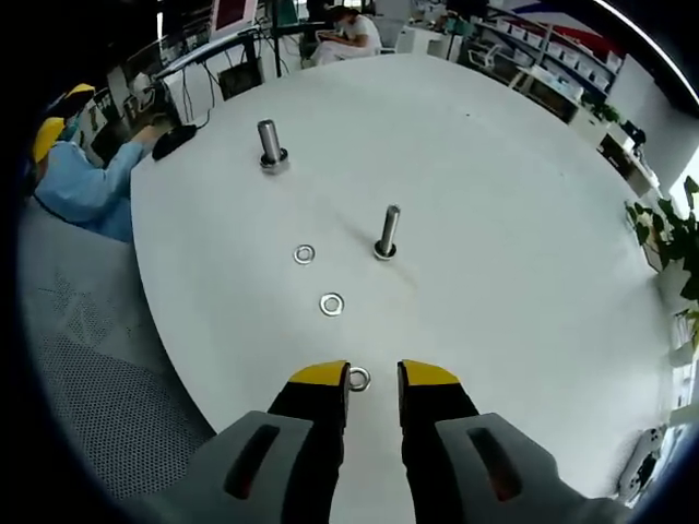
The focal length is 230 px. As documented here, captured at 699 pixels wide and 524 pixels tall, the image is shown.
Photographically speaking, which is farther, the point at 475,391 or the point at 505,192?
the point at 505,192

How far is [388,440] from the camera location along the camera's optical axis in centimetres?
13.1

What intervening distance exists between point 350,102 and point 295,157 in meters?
0.191

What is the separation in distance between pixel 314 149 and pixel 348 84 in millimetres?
276

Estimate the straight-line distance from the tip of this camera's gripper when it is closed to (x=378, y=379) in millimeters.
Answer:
42

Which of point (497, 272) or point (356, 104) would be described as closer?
point (497, 272)

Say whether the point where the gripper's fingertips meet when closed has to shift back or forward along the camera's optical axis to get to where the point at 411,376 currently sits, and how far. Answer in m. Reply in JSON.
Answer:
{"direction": "back", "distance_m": 0.035}

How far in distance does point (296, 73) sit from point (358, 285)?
0.627m

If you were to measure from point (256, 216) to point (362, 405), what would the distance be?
0.201 metres

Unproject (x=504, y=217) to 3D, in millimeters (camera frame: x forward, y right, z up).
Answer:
(235, 160, 49)

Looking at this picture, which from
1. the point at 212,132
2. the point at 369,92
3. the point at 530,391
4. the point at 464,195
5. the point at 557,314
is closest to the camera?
the point at 530,391

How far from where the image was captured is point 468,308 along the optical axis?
0.599 feet

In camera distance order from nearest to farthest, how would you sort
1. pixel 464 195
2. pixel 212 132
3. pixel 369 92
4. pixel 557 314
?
1. pixel 557 314
2. pixel 464 195
3. pixel 212 132
4. pixel 369 92

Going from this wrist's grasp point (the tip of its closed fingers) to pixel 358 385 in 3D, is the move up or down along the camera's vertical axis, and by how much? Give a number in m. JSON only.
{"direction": "down", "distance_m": 0.036}

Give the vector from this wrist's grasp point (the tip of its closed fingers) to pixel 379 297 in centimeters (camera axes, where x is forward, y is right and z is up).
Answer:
(5.6, -0.2, 2.5)

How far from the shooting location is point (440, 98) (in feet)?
1.287

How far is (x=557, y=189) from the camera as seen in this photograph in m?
0.283

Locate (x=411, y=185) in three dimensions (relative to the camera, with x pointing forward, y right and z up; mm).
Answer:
(246, 49, 84)

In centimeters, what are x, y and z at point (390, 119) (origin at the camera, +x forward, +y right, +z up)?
(32.0, 3.7, 22.4)

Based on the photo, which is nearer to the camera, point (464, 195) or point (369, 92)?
point (464, 195)

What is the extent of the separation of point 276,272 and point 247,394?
0.107m

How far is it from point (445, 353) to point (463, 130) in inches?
13.83

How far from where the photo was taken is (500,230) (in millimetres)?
225

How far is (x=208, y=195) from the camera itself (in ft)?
0.757

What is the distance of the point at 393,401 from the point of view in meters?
0.146

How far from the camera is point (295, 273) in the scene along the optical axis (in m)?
0.190

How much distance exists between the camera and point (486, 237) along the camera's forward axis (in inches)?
8.63
